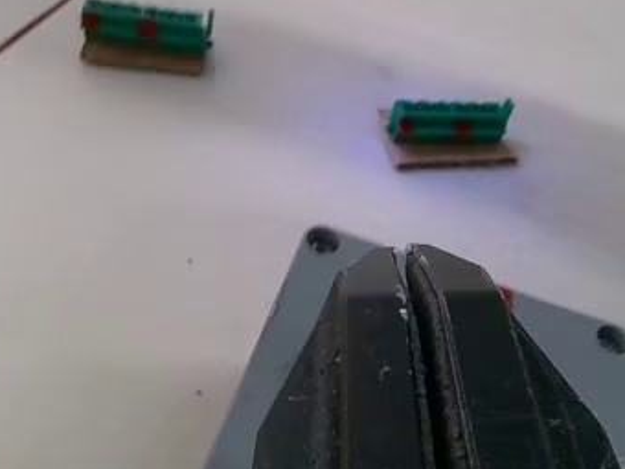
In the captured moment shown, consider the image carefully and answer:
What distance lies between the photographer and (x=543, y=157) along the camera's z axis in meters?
0.289

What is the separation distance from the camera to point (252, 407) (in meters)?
0.133

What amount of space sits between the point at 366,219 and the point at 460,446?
18.9cm

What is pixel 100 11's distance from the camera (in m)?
0.263

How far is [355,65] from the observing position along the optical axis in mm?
303

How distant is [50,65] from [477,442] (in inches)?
9.80

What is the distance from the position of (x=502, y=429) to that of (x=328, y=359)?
0.061 feet

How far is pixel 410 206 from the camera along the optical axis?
10.10 inches

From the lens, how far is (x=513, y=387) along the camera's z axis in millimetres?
66

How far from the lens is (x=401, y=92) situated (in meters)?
0.297

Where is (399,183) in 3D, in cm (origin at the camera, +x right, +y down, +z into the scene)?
(3.2, -1.9, 26.3)

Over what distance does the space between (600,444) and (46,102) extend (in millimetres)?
236

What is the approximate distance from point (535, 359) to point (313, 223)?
0.174 m

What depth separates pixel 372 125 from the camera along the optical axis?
28.0cm

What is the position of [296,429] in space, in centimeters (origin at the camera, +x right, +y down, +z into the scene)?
(-0.1, 1.8, 6.6)

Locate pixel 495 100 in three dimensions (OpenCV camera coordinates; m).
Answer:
(0.079, -0.058, 0.307)

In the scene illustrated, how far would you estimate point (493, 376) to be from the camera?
0.066m
